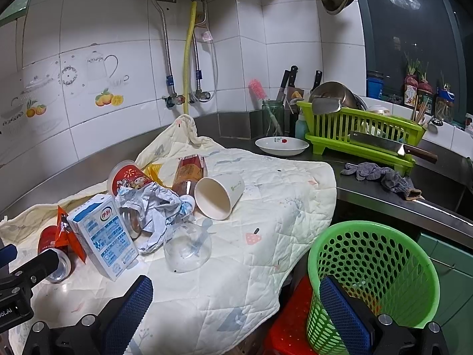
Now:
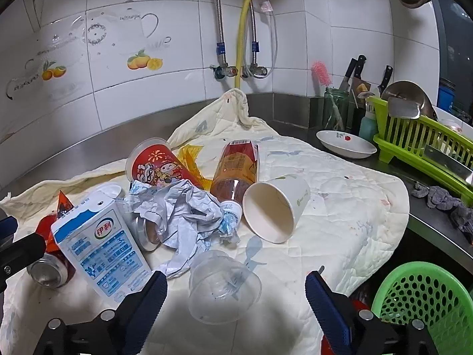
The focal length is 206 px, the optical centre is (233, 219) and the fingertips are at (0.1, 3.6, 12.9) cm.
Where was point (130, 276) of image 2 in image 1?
[123, 252]
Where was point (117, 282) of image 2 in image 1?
[114, 255]
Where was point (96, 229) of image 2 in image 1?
[101, 214]
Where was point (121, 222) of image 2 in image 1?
[116, 210]
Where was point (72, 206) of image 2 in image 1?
[74, 210]
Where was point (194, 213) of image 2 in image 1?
[162, 204]
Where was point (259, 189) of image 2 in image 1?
[204, 183]
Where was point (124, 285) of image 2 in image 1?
[119, 258]
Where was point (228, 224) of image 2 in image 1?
[185, 208]
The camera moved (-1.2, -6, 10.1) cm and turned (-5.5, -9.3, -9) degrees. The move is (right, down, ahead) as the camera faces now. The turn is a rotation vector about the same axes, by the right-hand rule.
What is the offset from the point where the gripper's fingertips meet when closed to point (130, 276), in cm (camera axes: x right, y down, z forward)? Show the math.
Same point in image 1: (123, 252)
Lens distortion: too large to triangulate
Depth by eye ≈ 18.7 cm
Right of the camera ≈ -10.6 cm
Down from the camera ≈ 5.8 cm
Offset = (right, down, depth) − fingertips = (-10.6, 5.8, 18.7) − (0.1, 3.6, 12.9) = (-10.7, 2.2, 5.8) cm
Between the fingers? no
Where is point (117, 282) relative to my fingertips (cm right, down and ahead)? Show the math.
Same point in image 1: (114, 255)
Lens distortion: too large to triangulate
Depth by eye ≈ 17.3 cm
Right of the camera ≈ -11.5 cm
Down from the camera ≈ 6.2 cm
Offset = (right, down, depth) − fingertips = (-11.5, 6.2, 17.3) − (0.1, 3.6, 12.9) = (-11.6, 2.6, 4.4) cm
Between the fingers? no
